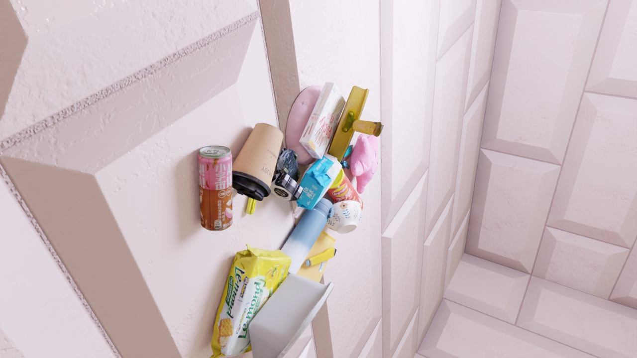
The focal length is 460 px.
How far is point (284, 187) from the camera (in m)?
0.983
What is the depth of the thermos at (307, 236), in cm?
114.1
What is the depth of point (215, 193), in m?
0.784
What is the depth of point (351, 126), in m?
1.000
